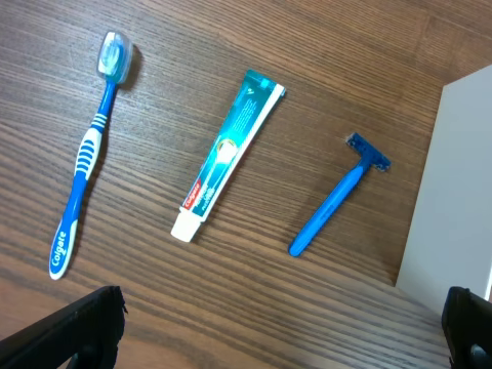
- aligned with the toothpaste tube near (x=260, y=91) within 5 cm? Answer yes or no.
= yes
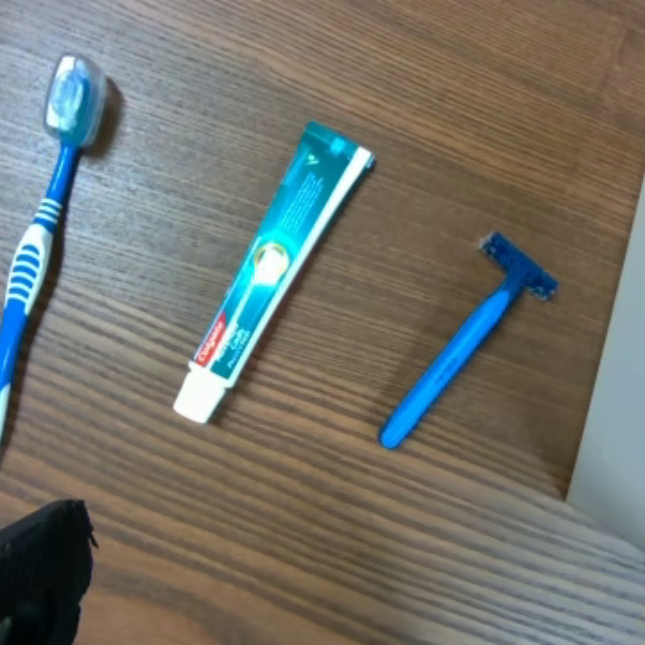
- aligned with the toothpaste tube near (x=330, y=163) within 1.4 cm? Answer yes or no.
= no
